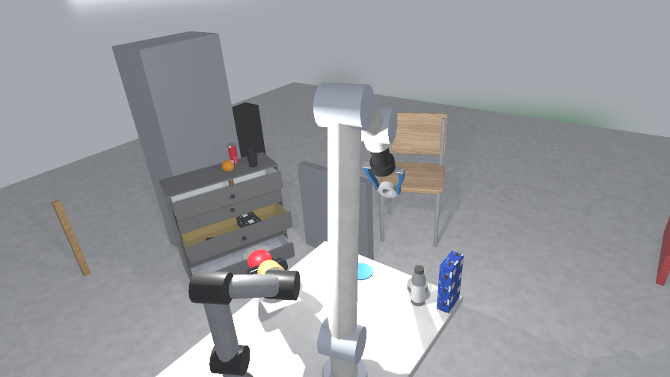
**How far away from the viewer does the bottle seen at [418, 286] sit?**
Maybe 1.3 m.

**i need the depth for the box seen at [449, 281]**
1.3 m.

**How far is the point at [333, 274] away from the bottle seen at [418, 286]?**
It's about 0.5 m.

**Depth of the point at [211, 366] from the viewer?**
Roughly 1.0 m.

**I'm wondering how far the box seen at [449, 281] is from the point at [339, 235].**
roughly 0.5 m

